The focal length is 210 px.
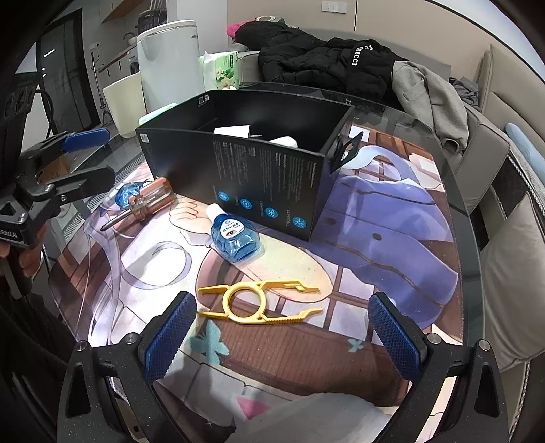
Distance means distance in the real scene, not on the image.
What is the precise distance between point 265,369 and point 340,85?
909mm

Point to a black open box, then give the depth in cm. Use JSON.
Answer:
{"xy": [259, 177], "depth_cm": 12.8}

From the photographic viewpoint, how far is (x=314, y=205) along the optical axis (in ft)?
0.416

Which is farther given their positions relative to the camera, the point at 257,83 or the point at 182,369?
the point at 257,83

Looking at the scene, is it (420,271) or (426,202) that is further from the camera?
(426,202)

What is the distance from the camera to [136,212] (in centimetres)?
15.3

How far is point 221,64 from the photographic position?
36.1 centimetres

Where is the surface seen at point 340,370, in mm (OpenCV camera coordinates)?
(34, 79, 101)

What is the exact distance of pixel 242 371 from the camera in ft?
0.330

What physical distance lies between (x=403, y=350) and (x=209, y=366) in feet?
0.340

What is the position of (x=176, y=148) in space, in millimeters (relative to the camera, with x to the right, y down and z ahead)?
(-83, -69, 138)

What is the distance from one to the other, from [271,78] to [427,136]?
2.325 feet

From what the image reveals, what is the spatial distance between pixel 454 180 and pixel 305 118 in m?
0.251

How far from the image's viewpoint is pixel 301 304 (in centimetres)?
12.8

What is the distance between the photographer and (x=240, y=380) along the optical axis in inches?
3.81

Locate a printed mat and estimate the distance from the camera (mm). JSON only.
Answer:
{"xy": [374, 211], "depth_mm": 179}

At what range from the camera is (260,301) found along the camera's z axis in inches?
5.02

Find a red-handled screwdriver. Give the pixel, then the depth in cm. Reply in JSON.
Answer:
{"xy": [150, 199], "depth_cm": 15.6}

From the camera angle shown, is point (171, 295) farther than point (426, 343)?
Yes

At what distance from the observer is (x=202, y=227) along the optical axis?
0.164 m
